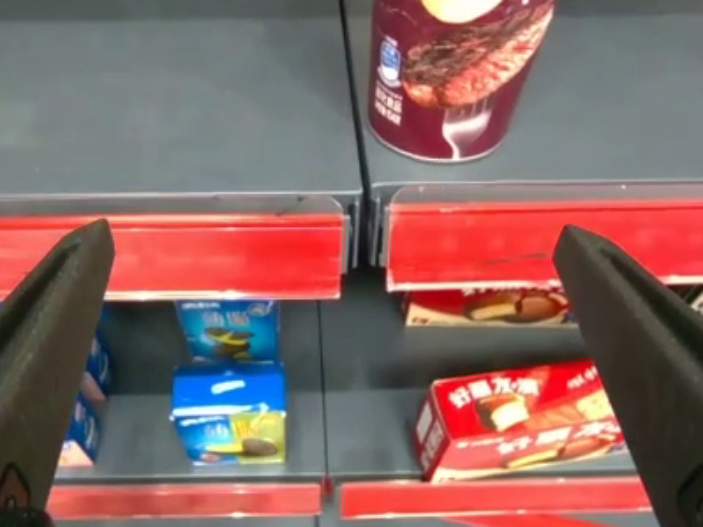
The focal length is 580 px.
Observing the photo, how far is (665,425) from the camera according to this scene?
0.306 ft

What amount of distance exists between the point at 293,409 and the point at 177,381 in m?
0.15

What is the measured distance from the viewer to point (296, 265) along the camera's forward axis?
245mm

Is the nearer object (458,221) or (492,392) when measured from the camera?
(458,221)

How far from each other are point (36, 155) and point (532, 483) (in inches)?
20.42

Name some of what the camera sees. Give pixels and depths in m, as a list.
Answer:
- red strip (177,256): 0.239 m
- maroon chip can (467,39): 0.209 m

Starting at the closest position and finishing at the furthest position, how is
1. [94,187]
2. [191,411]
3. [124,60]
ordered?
1. [94,187]
2. [124,60]
3. [191,411]

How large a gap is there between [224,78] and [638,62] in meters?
0.21

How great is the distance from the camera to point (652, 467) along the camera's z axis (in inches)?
3.80

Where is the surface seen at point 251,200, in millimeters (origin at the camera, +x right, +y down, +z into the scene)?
(-42, -26, 237)

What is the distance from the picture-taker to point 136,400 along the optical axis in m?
0.57

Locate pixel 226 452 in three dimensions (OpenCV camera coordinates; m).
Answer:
(-0.116, 0.173, 0.520)

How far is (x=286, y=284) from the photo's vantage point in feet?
0.82

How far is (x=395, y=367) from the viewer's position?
2.043 feet

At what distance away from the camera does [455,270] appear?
0.26m

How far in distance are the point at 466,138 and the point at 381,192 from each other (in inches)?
1.61

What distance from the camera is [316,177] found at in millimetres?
245

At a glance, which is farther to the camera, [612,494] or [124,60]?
[612,494]
